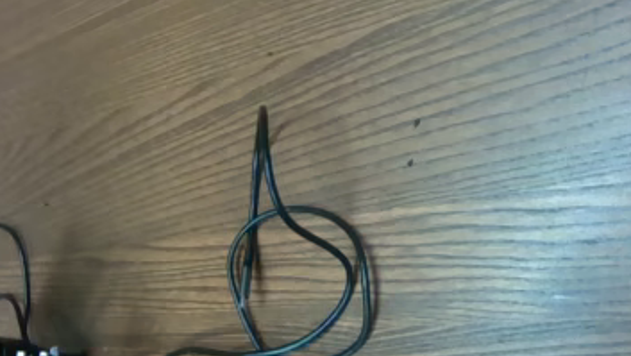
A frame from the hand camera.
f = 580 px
* **point (156, 54) depth value:** 494 mm
* **point (460, 328) depth value:** 339 mm
* **point (526, 50) depth value:** 330 mm
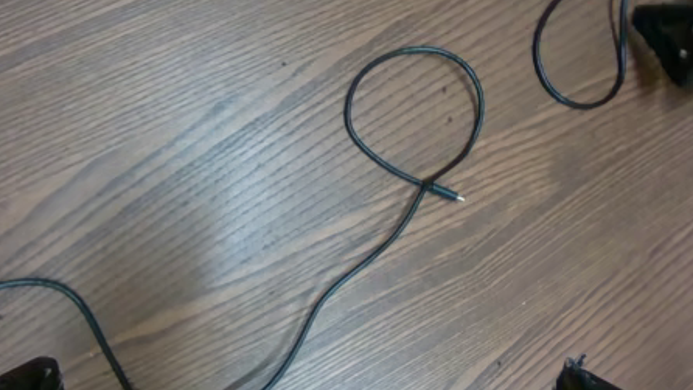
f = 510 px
* **point (619, 201) depth value:** 474 mm
* **point (191, 109) depth value:** 375 mm
* **point (320, 257) depth value:** 394 mm
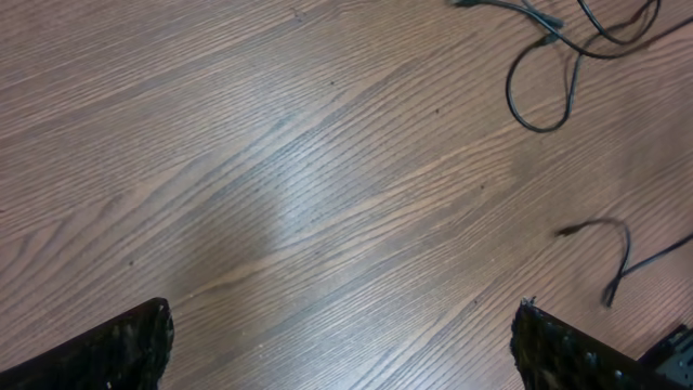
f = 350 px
* **point (315, 98) depth value:** 394 mm
* **point (364, 361) depth value:** 393 mm
* **point (667, 348) depth value:** 473 mm
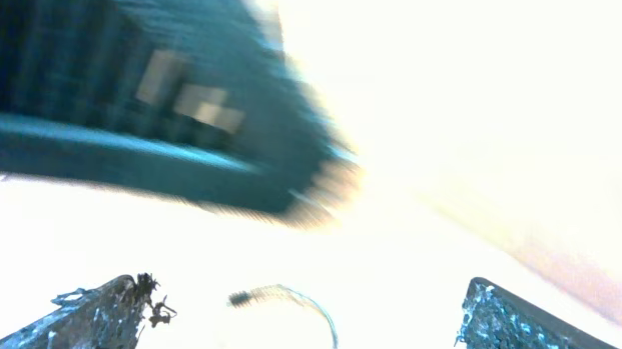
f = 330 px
* **point (189, 311) depth value:** 529 mm
* **point (63, 219) depth value:** 746 mm
* **point (486, 77) depth value:** 452 mm
